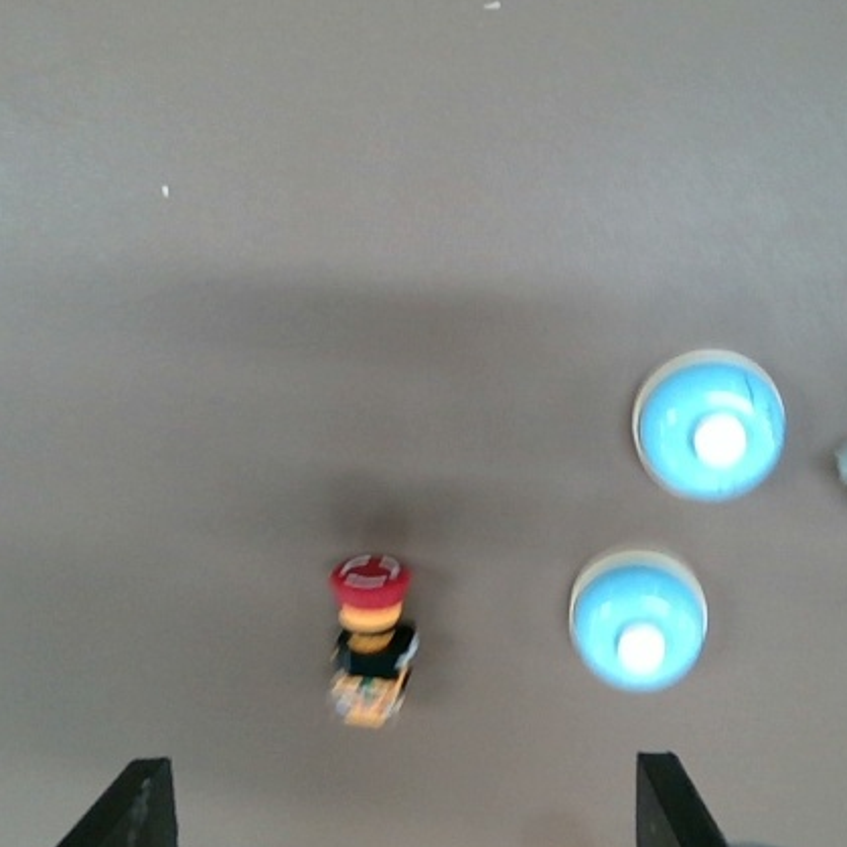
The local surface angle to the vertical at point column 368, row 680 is 86°.
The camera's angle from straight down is 16°.
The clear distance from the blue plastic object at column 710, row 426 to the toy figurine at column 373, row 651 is 4.7 inches.
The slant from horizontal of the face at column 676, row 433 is 29°.
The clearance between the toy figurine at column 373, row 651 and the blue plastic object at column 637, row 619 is 3.0 inches.
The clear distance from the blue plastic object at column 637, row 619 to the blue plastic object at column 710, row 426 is 1.3 inches.
